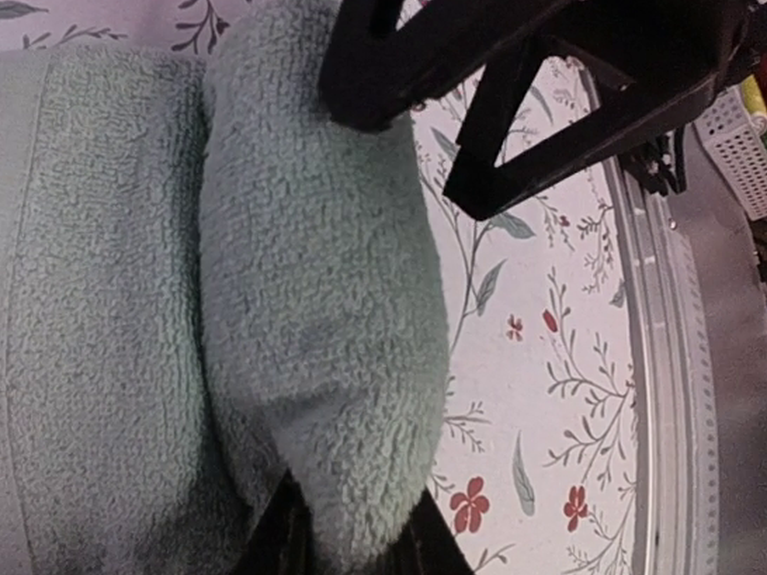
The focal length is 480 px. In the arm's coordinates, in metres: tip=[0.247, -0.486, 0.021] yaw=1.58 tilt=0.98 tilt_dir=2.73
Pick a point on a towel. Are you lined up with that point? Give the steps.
Towel: pixel (134, 385)
Going straight down, the gripper lands at: (351, 487)
Gap right in the image ≈ -0.046 m
Gap up in the image ≈ 0.018 m
Image right, in the arm's axes = (cos(yaw), sin(yaw)) = (cos(1.58), sin(1.58)) = (-0.009, 1.000)
Image up, in the arm's axes = (-sin(yaw), cos(yaw)) = (-1.000, -0.009)
Move = gap right × image right + gap up × image up = -0.046 × (-0.009, 1.000) + 0.018 × (-1.000, -0.009) = (-0.018, -0.046) m
Goal = tip + move = (0.247, -0.486) + (-0.018, -0.046) = (0.229, -0.532) m
Length of the move = √((-0.018)² + (-0.046)²) = 0.049 m
Lined up (within 0.02 m)? 0.049 ≥ 0.02, so no
